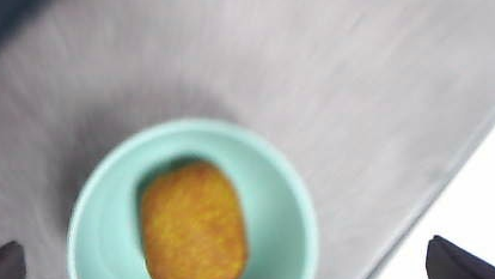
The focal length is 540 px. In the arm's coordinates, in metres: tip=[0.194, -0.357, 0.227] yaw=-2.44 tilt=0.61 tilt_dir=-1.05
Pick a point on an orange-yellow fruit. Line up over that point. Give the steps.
Orange-yellow fruit: pixel (194, 230)
Where the gripper would land: (192, 254)
Offset right in the image ≈ 0.001 m
Offset up in the image ≈ 0.012 m
Image right, in the arm's axes = (cos(yaw), sin(yaw)) = (cos(-2.44), sin(-2.44)) = (-0.764, -0.645)
Image up, in the arm's axes = (-sin(yaw), cos(yaw)) = (0.645, -0.764)
Move = offset right × image right + offset up × image up = 0.001 × (-0.764, -0.645) + 0.012 × (0.645, -0.764) = (0.007, -0.010) m
Goal = tip + move = (0.194, -0.357) + (0.007, -0.010) = (0.201, -0.367) m
Length of the move = √(0.007² + (-0.010)²) = 0.012 m
Lined up to begin with (within 0.02 m)? 0.012 < 0.02, so yes
